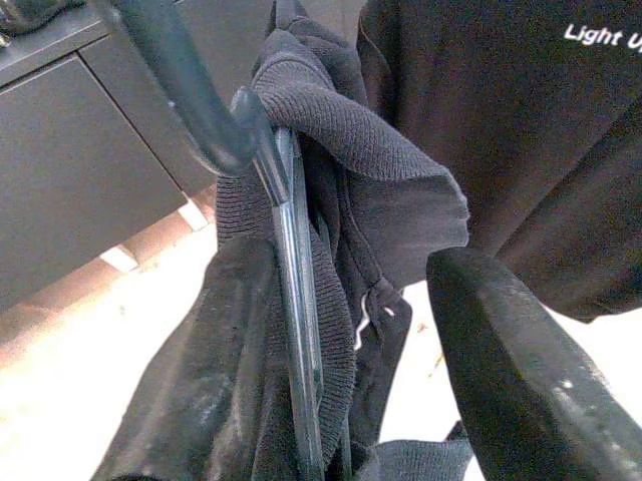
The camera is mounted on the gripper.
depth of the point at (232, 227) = 4 inches
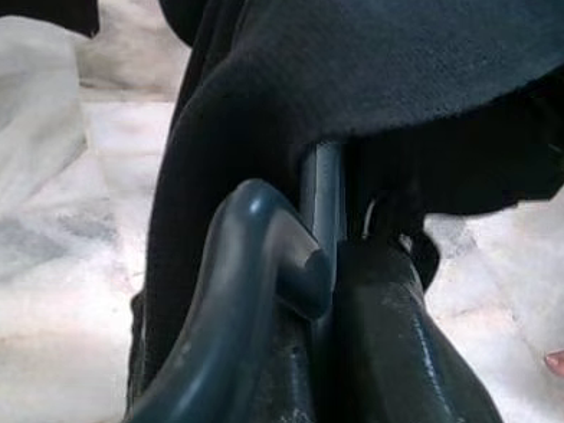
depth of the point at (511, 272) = 41 inches
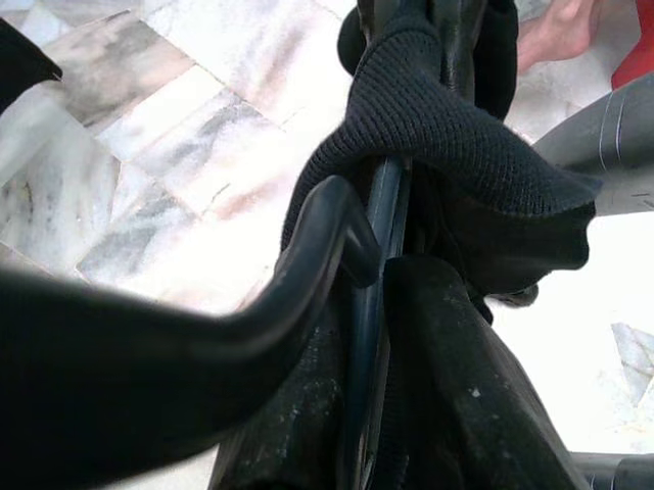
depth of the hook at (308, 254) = 3 inches
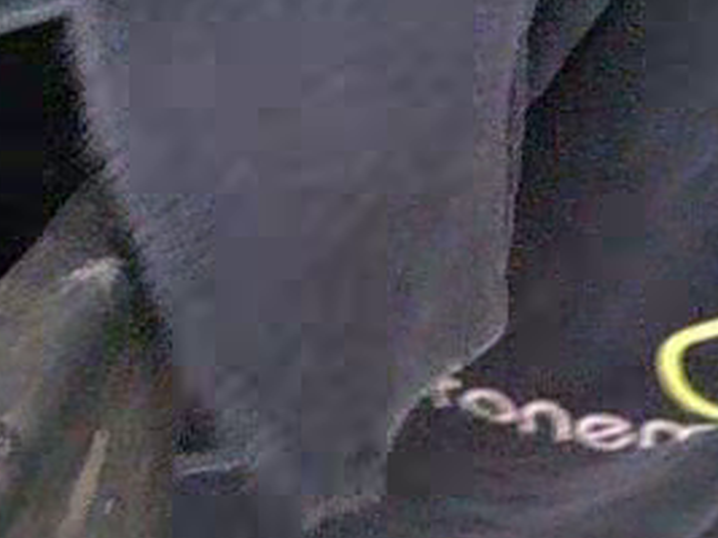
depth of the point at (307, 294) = 3 inches
